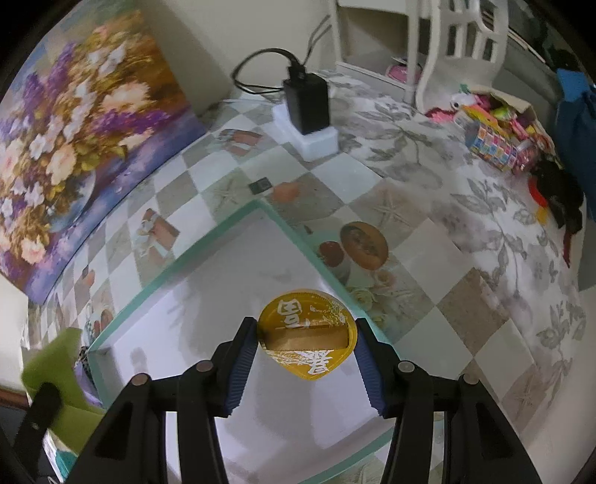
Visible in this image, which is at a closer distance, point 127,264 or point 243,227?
point 243,227

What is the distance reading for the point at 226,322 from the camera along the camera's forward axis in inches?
7.82

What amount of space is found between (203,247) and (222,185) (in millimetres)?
97

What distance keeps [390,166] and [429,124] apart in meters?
0.139

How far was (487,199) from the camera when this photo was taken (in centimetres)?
21.0

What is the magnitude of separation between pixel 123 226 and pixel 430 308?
41.8 centimetres

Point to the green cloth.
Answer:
(56,368)

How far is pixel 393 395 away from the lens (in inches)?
2.54

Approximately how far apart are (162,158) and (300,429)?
0.431m

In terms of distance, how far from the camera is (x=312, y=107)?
205 millimetres

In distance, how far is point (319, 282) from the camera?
0.200 meters

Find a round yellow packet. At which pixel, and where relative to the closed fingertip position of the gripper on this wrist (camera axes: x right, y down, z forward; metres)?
(307,346), offset (0.001, 0.003, -0.026)

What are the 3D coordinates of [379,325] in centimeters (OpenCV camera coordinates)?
(6.6, 5.4, 18.3)

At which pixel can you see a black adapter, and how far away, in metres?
[308,104], 0.201 metres

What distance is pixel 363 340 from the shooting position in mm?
97

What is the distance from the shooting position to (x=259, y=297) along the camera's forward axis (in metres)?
0.203

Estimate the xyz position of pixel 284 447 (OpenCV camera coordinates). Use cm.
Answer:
(-1.5, 16.1, 15.0)

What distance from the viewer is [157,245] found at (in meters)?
0.248

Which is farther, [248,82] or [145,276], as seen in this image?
[248,82]

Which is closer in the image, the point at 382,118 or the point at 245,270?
the point at 245,270
